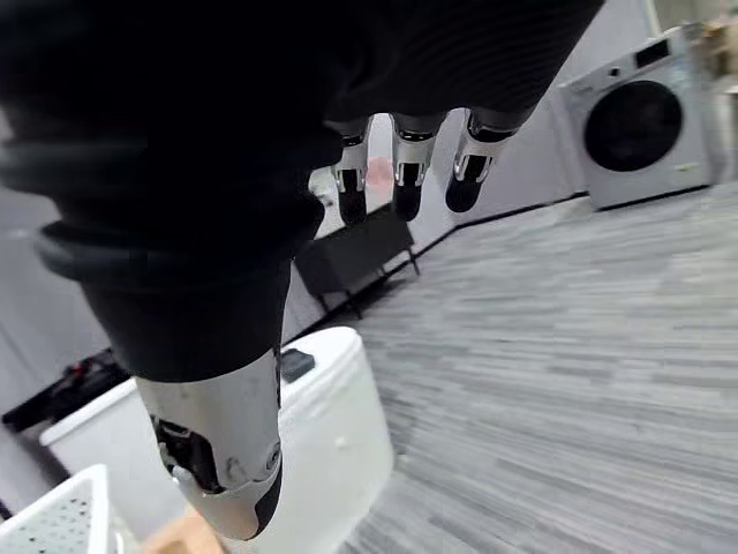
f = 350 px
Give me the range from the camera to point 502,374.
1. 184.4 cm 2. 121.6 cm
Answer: 2. 121.6 cm
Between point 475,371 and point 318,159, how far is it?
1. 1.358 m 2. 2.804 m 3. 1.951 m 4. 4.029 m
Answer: 1. 1.358 m
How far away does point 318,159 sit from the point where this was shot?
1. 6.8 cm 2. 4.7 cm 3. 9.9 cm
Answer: 1. 6.8 cm
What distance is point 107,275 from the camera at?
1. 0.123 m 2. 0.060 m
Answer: 2. 0.060 m
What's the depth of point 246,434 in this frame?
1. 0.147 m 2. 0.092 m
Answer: 2. 0.092 m
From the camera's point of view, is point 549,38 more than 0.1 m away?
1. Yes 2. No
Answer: 2. No
